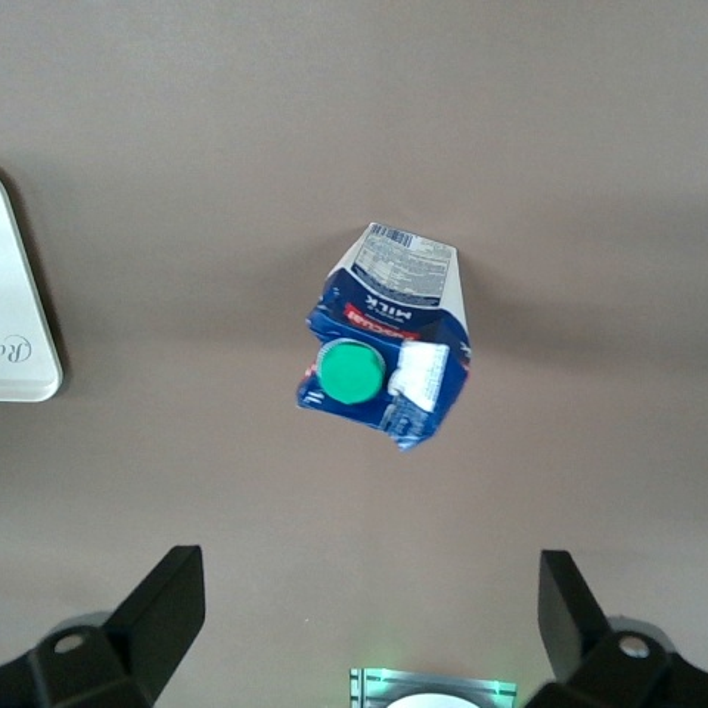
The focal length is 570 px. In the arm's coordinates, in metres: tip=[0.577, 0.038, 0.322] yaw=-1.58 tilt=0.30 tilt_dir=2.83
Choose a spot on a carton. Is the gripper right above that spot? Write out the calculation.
Carton: at (390, 354)
Spot straight below the gripper: (414, 373)
Offset right in the picture: about -0.012 m
Offset up in the picture: about 0.009 m
Picture right, in the arm's axes = (cos(yaw), sin(yaw)) = (cos(-1.58), sin(-1.58)) = (-0.009, -1.000)
Picture up, in the arm's axes = (-sin(yaw), cos(yaw)) = (1.000, -0.009)
Move = offset right * picture right + offset up * picture up = -0.012 * (-0.009, -1.000) + 0.009 * (1.000, -0.009) = (0.009, 0.012) m
New position = tip + move = (0.577, 0.038) + (0.009, 0.012) = (0.586, 0.050) m
Length of the move = sqrt(0.009^2 + 0.012^2) = 0.015 m
Lined up (within 0.02 m)? 0.015 < 0.02, so yes
